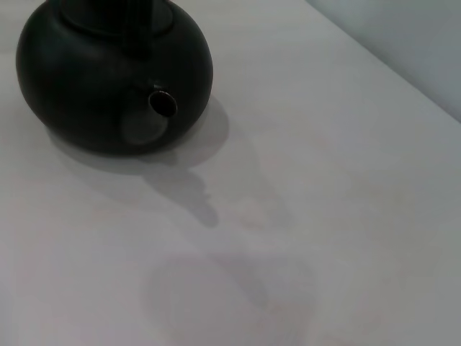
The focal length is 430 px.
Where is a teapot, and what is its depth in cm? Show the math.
Position in the image: (111, 73)
Edge pixels: (18, 77), (212, 77)
Span in the image = 212 - 18 = 194 px
Actual span ≈ 12.3 cm
Distance = focal length · actual span / span in the image = 430 · 12.3 / 194 = 27.3 cm
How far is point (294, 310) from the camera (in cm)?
24.4
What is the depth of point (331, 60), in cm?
44.7
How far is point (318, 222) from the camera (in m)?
0.292
